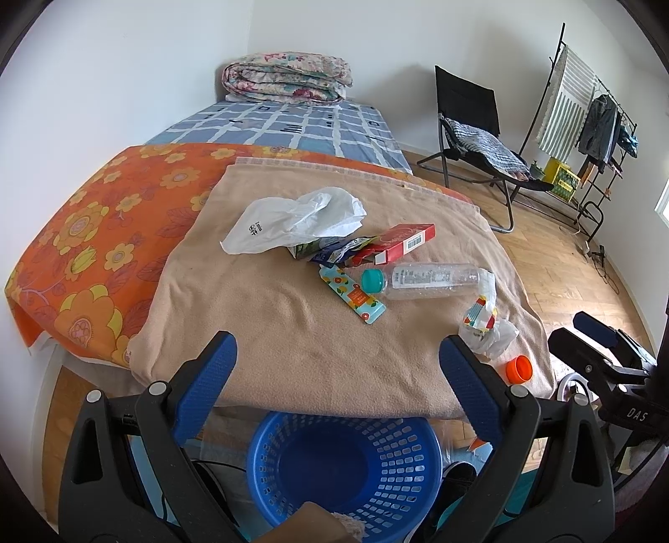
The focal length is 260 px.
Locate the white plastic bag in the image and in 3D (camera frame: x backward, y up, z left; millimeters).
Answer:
(293, 219), at (-315, 54, 52)

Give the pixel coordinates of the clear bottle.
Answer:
(431, 280)

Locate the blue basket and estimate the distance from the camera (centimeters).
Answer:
(343,468), 41.1 centimeters

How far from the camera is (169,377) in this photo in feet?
0.742

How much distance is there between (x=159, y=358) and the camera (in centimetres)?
23.5

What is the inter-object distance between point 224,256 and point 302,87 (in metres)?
1.296

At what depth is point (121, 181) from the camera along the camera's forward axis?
471 millimetres

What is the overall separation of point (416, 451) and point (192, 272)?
1.364 feet

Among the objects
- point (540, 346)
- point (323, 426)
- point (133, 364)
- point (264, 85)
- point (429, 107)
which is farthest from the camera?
point (429, 107)

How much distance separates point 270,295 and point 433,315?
0.756 ft

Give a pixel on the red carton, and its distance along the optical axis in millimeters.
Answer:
[397, 242], 345 millimeters

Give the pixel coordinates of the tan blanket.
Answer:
[293, 334]

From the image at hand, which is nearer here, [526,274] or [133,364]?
[133,364]

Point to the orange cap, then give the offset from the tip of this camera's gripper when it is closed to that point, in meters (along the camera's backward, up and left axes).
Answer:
(519, 370), offset (-0.168, -0.131, -0.284)

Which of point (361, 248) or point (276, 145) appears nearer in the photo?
point (361, 248)

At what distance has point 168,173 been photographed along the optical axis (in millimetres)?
509

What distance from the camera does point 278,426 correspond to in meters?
0.307

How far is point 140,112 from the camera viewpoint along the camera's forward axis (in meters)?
0.620

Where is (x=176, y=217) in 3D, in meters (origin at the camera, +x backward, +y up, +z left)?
(-0.406, 0.085, 0.293)

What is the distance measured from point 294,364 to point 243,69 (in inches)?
58.98

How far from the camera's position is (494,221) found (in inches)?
53.43

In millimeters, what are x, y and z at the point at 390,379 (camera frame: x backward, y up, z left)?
(-278, -136, -65)

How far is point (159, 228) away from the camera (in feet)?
1.251
